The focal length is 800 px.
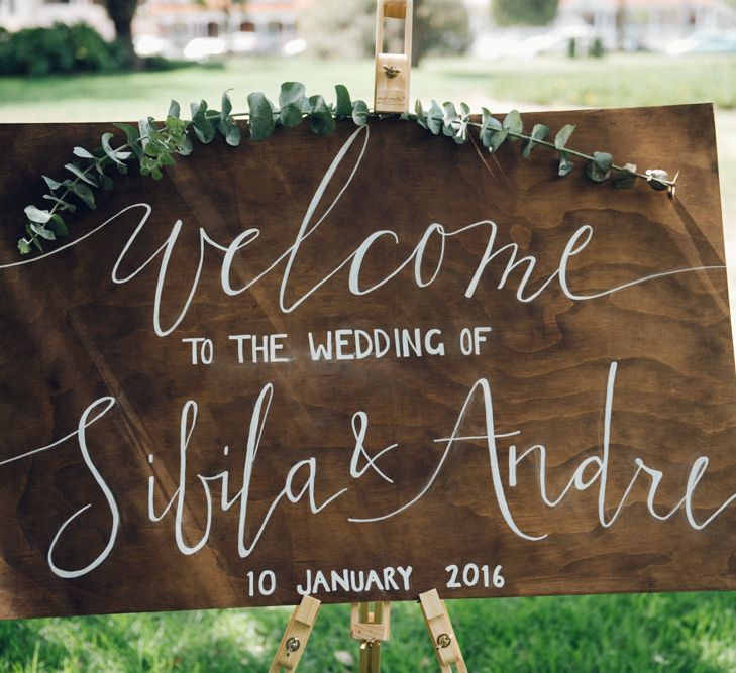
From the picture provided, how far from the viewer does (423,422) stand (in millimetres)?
1337

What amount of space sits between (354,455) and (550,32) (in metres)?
32.4

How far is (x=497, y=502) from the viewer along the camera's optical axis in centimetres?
134

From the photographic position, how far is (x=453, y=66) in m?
13.1

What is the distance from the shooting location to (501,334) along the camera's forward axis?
4.40 feet

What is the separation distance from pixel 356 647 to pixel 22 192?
4.46 ft

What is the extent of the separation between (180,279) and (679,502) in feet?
2.99

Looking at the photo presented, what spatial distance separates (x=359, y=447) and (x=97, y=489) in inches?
17.1

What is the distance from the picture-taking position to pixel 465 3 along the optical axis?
58.5 ft

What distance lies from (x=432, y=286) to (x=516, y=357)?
7.3 inches

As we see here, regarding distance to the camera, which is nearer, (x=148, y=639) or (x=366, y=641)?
(x=366, y=641)

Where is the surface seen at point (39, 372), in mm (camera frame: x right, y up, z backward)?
(-535, -59, -1310)

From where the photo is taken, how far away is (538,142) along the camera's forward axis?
1.31 meters

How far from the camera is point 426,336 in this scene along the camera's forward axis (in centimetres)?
134

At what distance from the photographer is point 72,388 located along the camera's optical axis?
1.31m

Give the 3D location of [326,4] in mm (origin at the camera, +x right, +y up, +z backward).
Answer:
(-858, 6881, -16641)

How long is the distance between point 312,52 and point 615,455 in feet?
54.9

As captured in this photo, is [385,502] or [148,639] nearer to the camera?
[385,502]

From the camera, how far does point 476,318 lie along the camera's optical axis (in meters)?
1.34

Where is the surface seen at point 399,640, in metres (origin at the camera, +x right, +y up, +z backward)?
(0.08, -0.77, -2.04)

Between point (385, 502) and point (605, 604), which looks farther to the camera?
point (605, 604)
